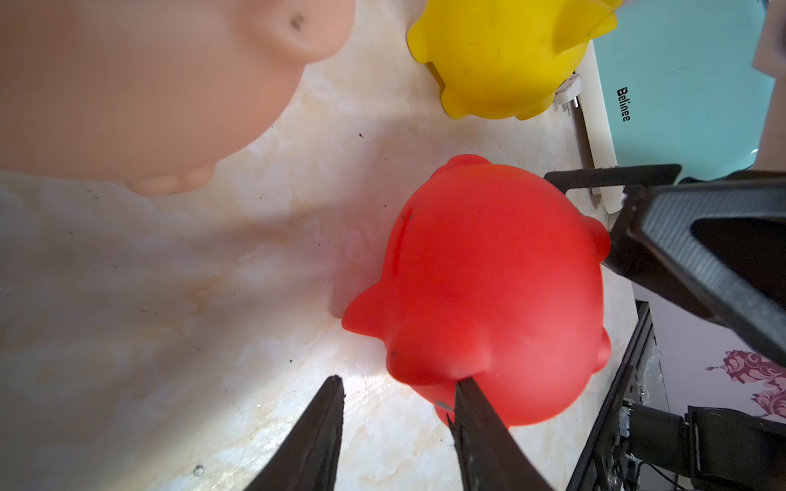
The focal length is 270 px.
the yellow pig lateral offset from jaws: right by 6.6 cm
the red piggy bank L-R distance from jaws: right by 3.1 cm
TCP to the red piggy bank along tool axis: 1.3 cm
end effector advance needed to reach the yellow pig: 13.7 cm
